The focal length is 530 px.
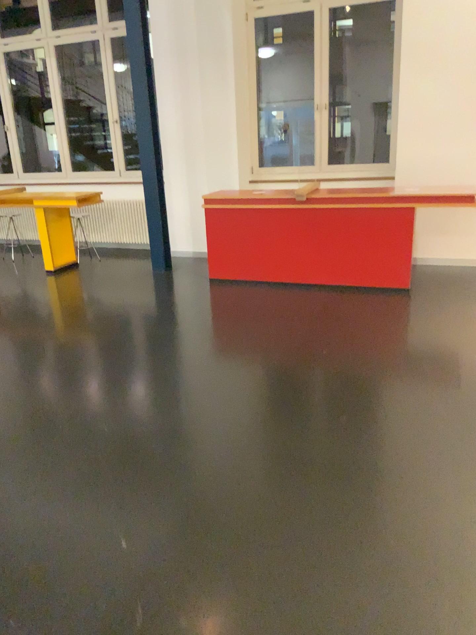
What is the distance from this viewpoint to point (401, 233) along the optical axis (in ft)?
15.4

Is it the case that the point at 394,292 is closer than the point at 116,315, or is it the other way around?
the point at 116,315

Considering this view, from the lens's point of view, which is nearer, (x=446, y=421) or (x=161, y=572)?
(x=161, y=572)

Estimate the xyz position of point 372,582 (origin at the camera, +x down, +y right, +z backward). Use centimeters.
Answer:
(91, 45, -176)

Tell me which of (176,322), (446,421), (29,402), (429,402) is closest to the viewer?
(446,421)

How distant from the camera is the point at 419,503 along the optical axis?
2.12 metres

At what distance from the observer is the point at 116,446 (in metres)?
2.62

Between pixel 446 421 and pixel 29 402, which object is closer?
pixel 446 421

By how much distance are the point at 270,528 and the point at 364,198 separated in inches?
135

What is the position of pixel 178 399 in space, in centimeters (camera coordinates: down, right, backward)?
(52, -34, -306)

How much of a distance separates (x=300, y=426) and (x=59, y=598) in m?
1.37

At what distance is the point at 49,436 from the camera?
8.98 ft

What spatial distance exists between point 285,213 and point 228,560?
3602 millimetres

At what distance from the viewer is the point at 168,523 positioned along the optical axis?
82.0 inches

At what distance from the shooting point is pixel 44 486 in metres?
2.35

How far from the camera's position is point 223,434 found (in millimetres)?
2682

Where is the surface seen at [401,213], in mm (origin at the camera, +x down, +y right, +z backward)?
(-857, 1454, -4645)

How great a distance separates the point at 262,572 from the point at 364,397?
139 centimetres

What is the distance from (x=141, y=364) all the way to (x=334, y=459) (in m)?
1.60

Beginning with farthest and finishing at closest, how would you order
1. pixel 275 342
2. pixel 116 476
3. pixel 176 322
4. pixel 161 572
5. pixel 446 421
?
1. pixel 176 322
2. pixel 275 342
3. pixel 446 421
4. pixel 116 476
5. pixel 161 572

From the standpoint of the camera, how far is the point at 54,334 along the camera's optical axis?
4.15 metres

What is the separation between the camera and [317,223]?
4945 mm

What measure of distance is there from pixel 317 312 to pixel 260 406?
1.63m
